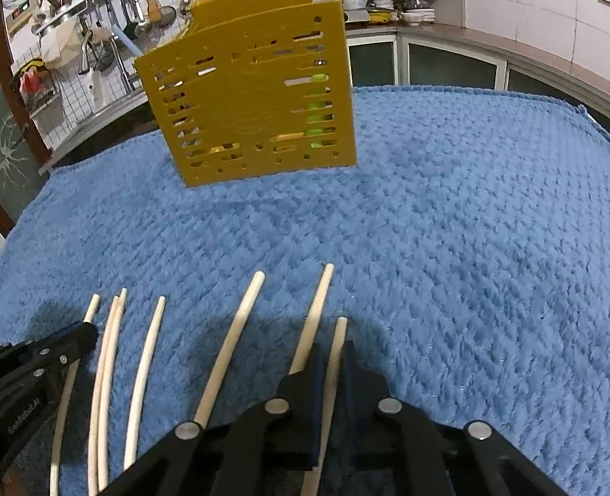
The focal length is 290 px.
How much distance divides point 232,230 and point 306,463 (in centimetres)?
15.6

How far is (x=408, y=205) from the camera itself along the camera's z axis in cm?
17.9

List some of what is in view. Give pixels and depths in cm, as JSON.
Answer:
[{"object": "holder", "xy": [254, 100], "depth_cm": 18.6}, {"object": "towel", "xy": [495, 227], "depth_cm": 15.5}]

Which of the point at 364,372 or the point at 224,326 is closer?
the point at 364,372

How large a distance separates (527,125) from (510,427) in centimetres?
32.5

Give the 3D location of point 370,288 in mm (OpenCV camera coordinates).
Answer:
(33, 20, 144)

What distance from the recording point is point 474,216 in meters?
0.164

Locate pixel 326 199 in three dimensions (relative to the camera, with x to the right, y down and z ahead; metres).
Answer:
(0.014, -0.033, 0.196)

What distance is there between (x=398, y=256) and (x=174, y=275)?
13.8 cm

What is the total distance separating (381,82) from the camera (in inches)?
45.46

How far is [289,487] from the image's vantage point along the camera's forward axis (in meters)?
0.086

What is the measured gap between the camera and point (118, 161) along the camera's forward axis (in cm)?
35.7

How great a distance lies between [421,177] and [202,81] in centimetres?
17.3

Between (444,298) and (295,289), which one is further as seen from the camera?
(295,289)

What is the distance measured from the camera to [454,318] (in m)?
0.124

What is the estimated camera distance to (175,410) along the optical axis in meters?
0.117

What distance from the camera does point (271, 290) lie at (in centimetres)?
15.4

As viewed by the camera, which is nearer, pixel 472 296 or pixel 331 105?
pixel 472 296
